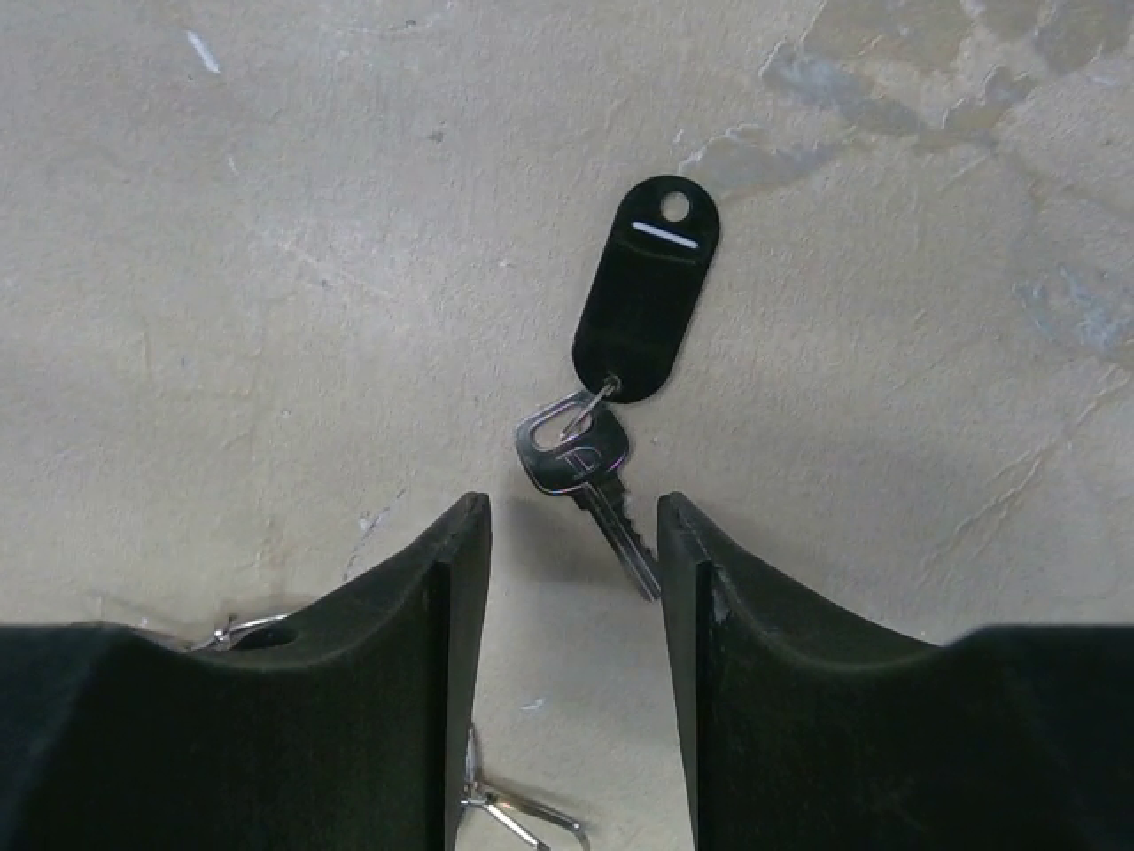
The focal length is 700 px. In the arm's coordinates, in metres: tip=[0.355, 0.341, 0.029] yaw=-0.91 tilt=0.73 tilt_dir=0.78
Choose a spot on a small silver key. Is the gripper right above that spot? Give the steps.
Small silver key: at (580, 468)
Where the gripper would land: (579, 494)
Gap right in the image: about 0.001 m
Gap up in the image: about 0.006 m
Image right, in the arm's axes = (cos(yaw), sin(yaw)) = (cos(-0.91), sin(-0.91)) = (0.614, -0.790)
Image up, in the arm's axes = (-sin(yaw), cos(yaw)) = (0.790, 0.614)
Move = gap right * image right + gap up * image up = 0.001 * (0.614, -0.790) + 0.006 * (0.790, 0.614) = (0.005, 0.003) m
New position = tip + move = (0.355, 0.341) + (0.005, 0.003) = (0.360, 0.344) m
Distance to move = sqrt(0.005^2 + 0.003^2) = 0.006 m
Lined up (within 0.02 m)? 0.006 < 0.02, so yes
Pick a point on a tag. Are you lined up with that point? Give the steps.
Tag: at (660, 249)
Where the gripper would land: (579, 494)
Gap right in the image: about 0.018 m
Gap up in the image: about 0.054 m
Image right, in the arm's axes = (cos(yaw), sin(yaw)) = (cos(-0.91), sin(-0.91)) = (0.614, -0.790)
Image up, in the arm's axes = (-sin(yaw), cos(yaw)) = (0.790, 0.614)
Move = gap right * image right + gap up * image up = 0.018 * (0.614, -0.790) + 0.054 * (0.790, 0.614) = (0.054, 0.019) m
New position = tip + move = (0.355, 0.341) + (0.054, 0.019) = (0.409, 0.360) m
Distance to move = sqrt(0.054^2 + 0.019^2) = 0.057 m
Lined up (within 0.02 m)? 0.057 >= 0.02, so no
